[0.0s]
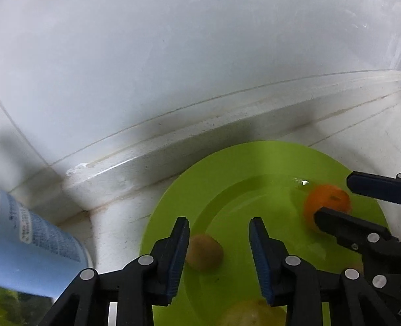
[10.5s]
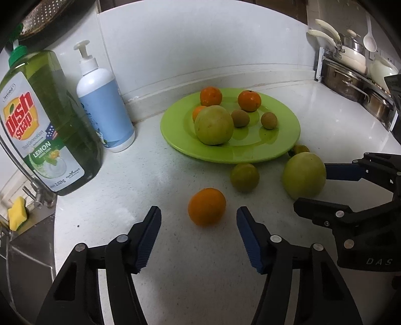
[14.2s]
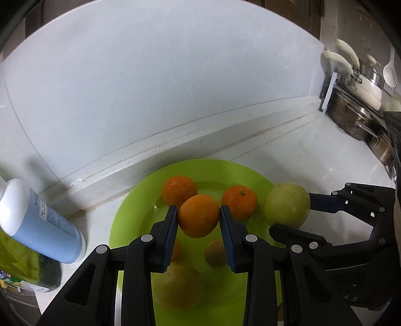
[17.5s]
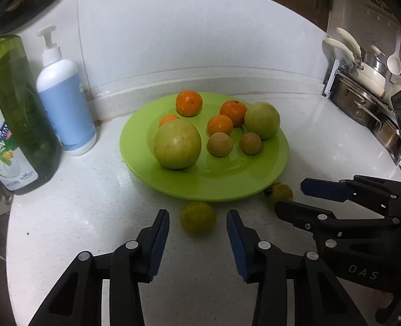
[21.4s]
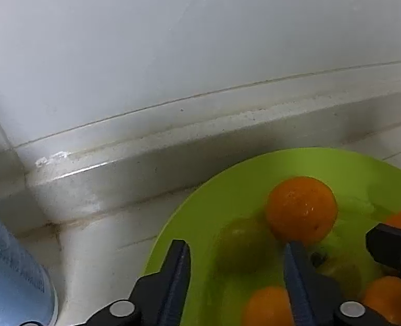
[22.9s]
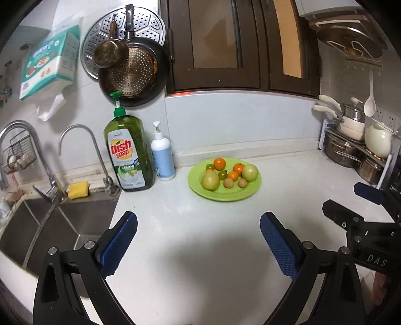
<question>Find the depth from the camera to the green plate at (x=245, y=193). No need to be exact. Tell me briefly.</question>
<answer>The camera is 38 centimeters from the green plate at (x=245, y=193).</answer>
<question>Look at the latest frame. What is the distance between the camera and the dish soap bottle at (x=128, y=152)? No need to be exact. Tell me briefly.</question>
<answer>The depth is 38 centimeters.</answer>
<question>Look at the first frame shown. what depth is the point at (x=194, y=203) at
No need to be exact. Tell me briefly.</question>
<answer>Depth: 16 centimeters.</answer>
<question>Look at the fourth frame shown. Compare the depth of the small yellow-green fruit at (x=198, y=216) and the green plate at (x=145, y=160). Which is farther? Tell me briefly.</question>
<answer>That's the green plate.</answer>
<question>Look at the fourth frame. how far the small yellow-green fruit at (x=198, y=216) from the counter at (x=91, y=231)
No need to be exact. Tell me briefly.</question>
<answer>11 centimeters</answer>
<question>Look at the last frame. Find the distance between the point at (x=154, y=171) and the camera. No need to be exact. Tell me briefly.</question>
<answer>Looks like 50 centimeters.</answer>
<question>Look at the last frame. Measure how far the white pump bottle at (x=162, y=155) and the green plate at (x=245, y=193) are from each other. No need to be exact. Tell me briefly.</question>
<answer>That's roughly 25 centimeters.</answer>
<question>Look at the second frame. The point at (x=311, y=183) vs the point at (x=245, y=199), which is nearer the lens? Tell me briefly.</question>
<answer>The point at (x=311, y=183) is nearer the lens.</answer>
